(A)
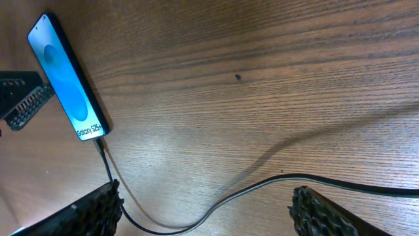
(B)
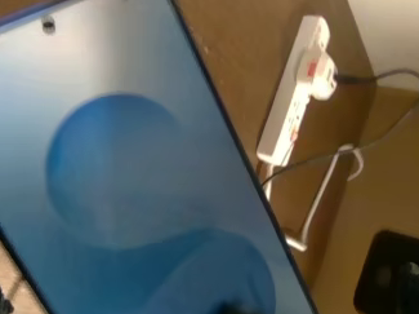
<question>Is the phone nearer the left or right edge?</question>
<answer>left</answer>
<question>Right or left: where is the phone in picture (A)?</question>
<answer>left</answer>
